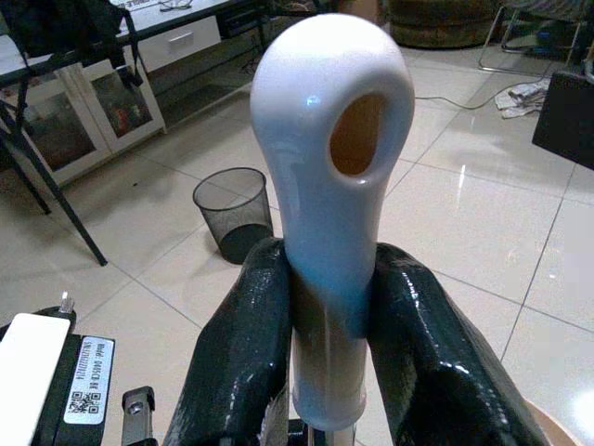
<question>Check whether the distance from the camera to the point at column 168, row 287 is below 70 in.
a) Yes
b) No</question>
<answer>a)</answer>
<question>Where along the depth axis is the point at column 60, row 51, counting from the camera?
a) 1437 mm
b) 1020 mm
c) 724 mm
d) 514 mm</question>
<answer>b)</answer>
